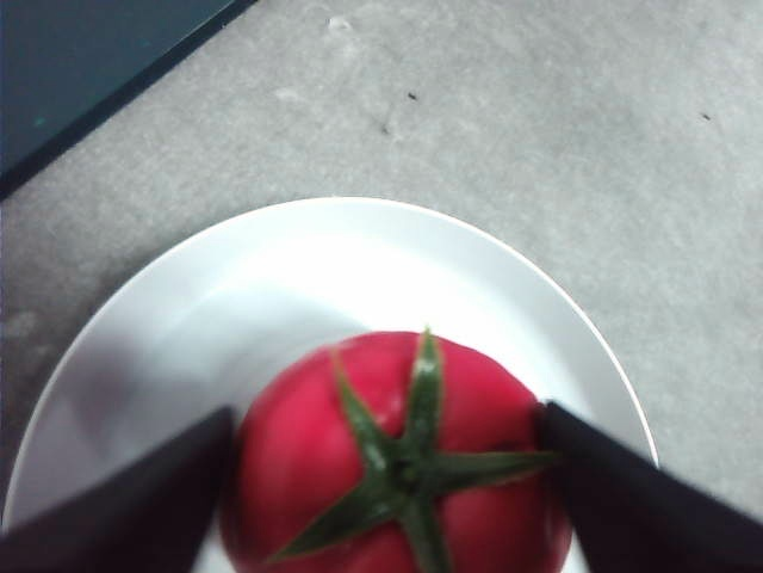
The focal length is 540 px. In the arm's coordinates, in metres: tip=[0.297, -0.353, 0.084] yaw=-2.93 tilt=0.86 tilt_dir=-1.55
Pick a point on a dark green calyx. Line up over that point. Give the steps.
Dark green calyx: pixel (408, 466)
Going straight down, the gripper lands at: (395, 417)
Error right in the picture: about -0.001 m
Error up in the picture: about -0.013 m
Picture right, in the arm's axes = (cos(yaw), sin(yaw)) = (cos(-2.93), sin(-2.93)) = (-0.978, -0.210)
Picture up, in the arm's axes = (-sin(yaw), cos(yaw)) = (0.210, -0.978)
Move = error right * picture right + error up * picture up = -0.001 * (-0.978, -0.210) + (-0.013) * (0.210, -0.978) = (-0.002, 0.013) m
Goal = tip + move = (0.297, -0.353) + (-0.002, 0.013) = (0.295, -0.340) m
Distance to move = sqrt((-0.002)^2 + 0.013^2) = 0.013 m
Lined up to begin with (within 0.02 m)? 0.013 < 0.02, so yes
